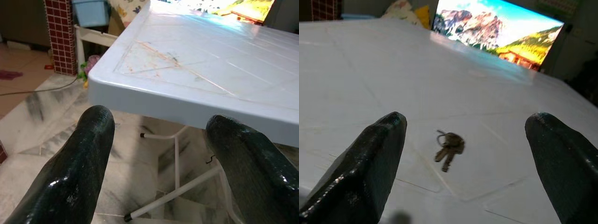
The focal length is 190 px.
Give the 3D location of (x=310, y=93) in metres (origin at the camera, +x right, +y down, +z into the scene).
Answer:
(-0.147, -0.019, 0.201)

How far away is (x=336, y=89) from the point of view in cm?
22.1

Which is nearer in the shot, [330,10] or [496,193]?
[496,193]

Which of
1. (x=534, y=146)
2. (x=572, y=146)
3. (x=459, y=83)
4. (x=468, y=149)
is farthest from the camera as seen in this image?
(x=459, y=83)

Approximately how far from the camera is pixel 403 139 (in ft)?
0.325

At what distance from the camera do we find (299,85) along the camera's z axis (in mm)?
207

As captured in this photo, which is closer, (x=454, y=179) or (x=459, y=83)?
(x=454, y=179)

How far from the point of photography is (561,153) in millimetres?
73

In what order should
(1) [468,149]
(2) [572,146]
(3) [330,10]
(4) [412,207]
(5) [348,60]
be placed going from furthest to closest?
(3) [330,10], (5) [348,60], (1) [468,149], (4) [412,207], (2) [572,146]

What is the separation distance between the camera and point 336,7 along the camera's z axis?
4.090ft

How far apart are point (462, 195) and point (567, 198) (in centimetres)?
9.3

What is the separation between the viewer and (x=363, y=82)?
256 mm

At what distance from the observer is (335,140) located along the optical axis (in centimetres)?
15.7

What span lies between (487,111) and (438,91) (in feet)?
0.275

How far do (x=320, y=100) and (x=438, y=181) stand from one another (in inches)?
5.81

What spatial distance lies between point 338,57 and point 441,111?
0.194m

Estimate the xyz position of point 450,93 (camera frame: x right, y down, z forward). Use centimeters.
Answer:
(0.5, -3.0, 31.6)

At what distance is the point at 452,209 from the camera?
136mm

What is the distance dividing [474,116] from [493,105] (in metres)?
0.074

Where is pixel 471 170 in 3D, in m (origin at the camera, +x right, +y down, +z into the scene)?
(0.022, 0.056, 0.176)

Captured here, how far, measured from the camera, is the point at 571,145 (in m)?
0.069

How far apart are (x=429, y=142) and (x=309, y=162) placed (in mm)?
99

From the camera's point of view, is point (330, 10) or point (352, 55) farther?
point (330, 10)
